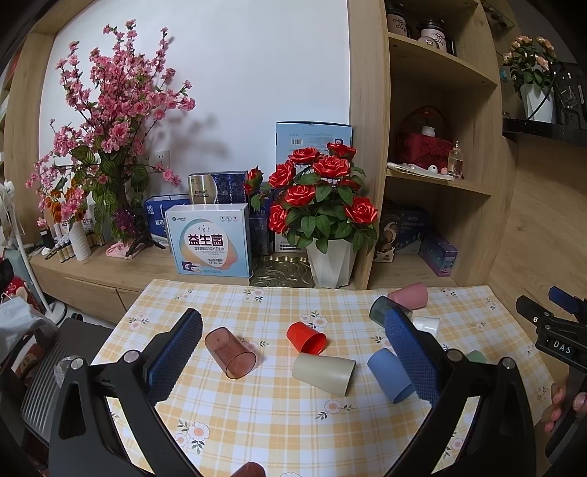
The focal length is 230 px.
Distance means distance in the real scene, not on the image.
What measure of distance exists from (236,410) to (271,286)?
16.84 inches

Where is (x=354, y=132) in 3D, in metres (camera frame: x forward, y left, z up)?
(0.705, -0.218, 0.391)

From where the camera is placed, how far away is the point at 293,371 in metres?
0.36

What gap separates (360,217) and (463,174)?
21.48 inches

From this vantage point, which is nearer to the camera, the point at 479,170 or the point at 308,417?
the point at 308,417

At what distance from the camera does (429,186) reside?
0.84 metres

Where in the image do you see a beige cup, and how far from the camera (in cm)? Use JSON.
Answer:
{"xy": [325, 372], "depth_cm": 33.4}

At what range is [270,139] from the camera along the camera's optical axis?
2.688ft

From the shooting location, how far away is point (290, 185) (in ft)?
1.69

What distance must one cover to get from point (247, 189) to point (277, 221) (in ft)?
0.47

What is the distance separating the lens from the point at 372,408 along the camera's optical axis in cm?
30.8

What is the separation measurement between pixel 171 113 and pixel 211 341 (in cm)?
92.1

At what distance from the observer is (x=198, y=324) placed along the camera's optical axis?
0.10m

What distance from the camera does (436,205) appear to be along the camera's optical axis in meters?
0.85

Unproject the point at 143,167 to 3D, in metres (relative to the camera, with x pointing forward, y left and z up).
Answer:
(0.783, 0.641, 0.331)

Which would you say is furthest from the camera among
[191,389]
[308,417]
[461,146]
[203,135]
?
[203,135]

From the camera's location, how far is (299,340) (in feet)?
1.36

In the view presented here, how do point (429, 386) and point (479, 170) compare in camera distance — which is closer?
point (429, 386)
